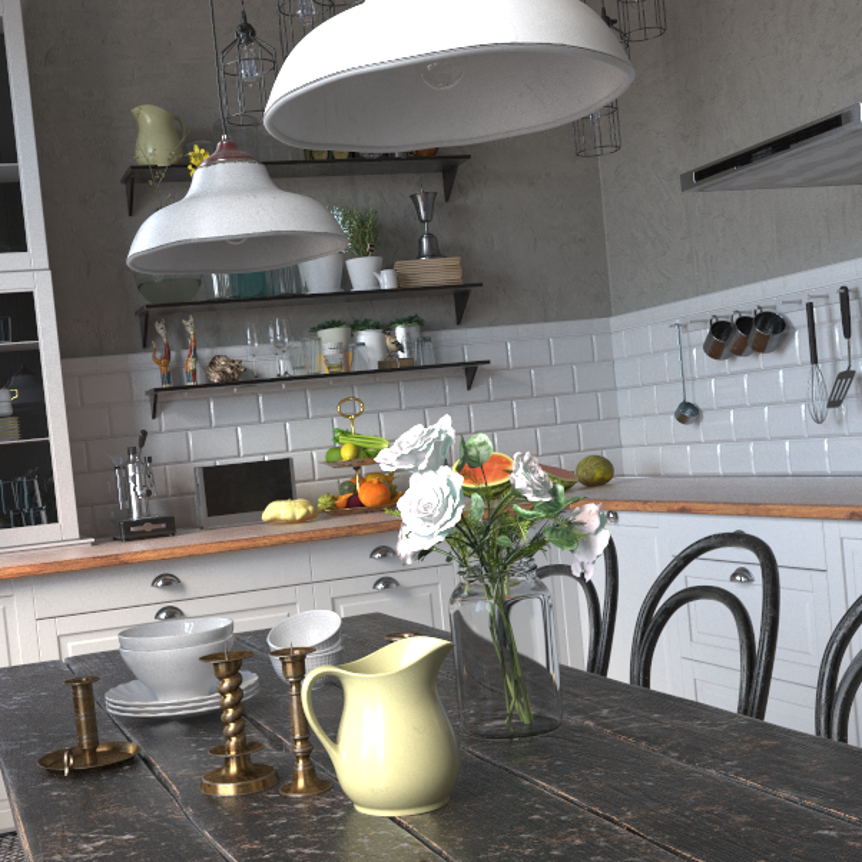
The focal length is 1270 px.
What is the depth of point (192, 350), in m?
4.63
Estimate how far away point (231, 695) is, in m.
1.46
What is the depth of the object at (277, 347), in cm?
475.9
